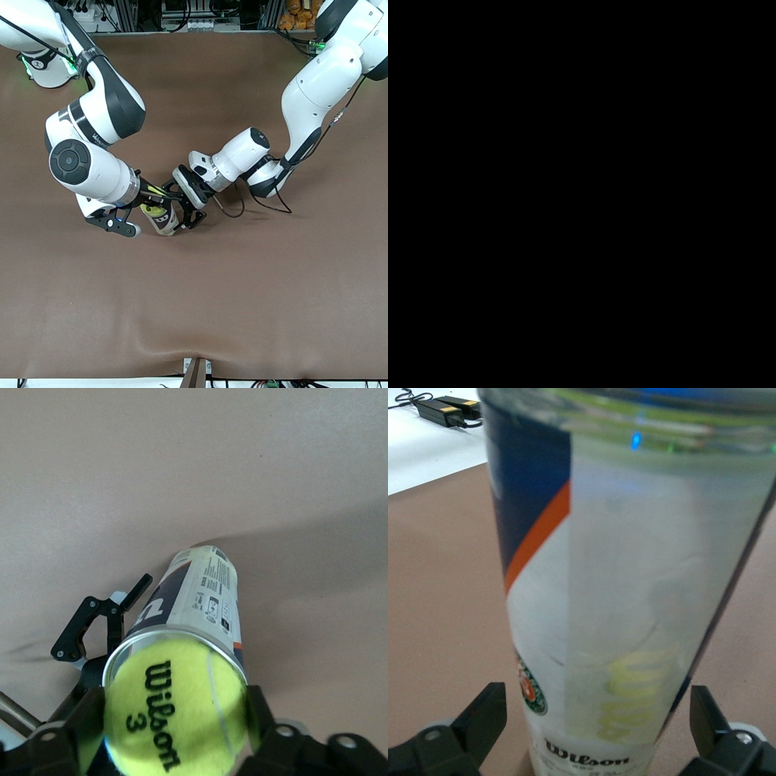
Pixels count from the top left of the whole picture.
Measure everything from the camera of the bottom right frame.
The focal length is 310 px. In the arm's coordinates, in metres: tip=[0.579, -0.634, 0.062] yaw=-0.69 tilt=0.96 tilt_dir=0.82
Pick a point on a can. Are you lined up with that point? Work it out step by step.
Can: at (636, 692)
Spot straight below the gripper: (595, 751)
Offset right in the picture ≈ 0.012 m
Offset up in the picture ≈ -0.027 m (as if seen from straight overhead; perspective puts the point's pixel above the landing spot)
Picture right, in the arm's axes = (cos(yaw), sin(yaw)) = (cos(-0.69), sin(-0.69)) = (0.771, -0.637)
Picture up, in the arm's axes = (-sin(yaw), cos(yaw)) = (0.637, 0.771)
Move = offset right × picture right + offset up × picture up = 0.012 × (0.771, -0.637) + (-0.027) × (0.637, 0.771) = (-0.008, -0.028) m
Goal = tip + move = (0.579, -0.634) + (-0.008, -0.028) = (0.571, -0.662) m
Distance to move = √((-0.008)² + (-0.028)²) = 0.029 m
Lined up (within 0.02 m)? 0.029 ≥ 0.02, so no
